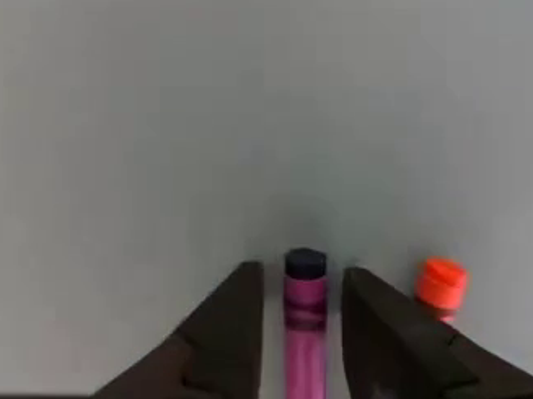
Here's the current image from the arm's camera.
<question>From the camera's view, the space between the orange crayon @ <432, 290> and the thin purple paper-wrapped crayon @ <305, 352> lies on which side of the orange crayon @ <432, 290>, left or right?</question>
<answer>left</answer>
<question>Which direction, right or left, should a viewer glance to move from the orange crayon @ <432, 290> over to the thin purple paper-wrapped crayon @ <305, 352> in this picture?</question>
<answer>left</answer>
<question>If this photo were rotated 180 degrees, which would then sit nearer the top edge, the orange crayon @ <432, 290> or the thin purple paper-wrapped crayon @ <305, 352>?</question>
<answer>the thin purple paper-wrapped crayon</answer>
